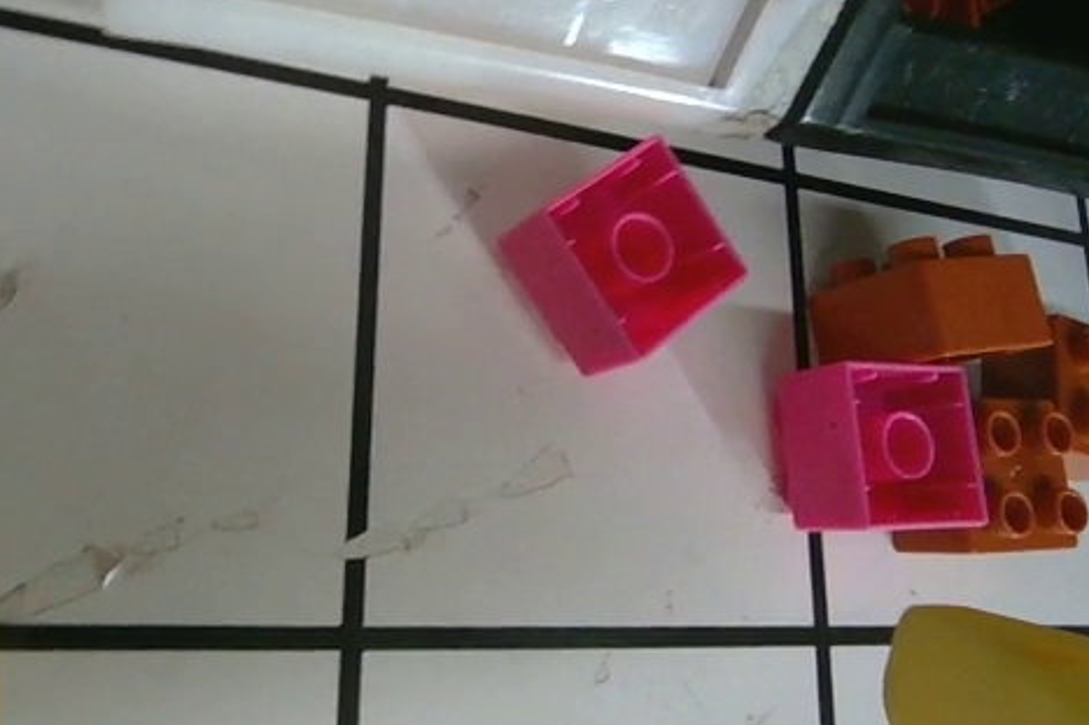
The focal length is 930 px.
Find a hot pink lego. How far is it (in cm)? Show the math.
Location: (626, 257)
Edges: (543, 315), (706, 207)
Size in the image = sqrt((706 - 543)^2 + (315 - 207)^2) = 196 px
Real size: about 3.6 cm
Depth = focal length * real size / size in the image = 930 * 3.6 / 196 = 17.1 cm
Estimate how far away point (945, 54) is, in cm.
17.4
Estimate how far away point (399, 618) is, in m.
0.16
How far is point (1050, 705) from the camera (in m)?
0.07
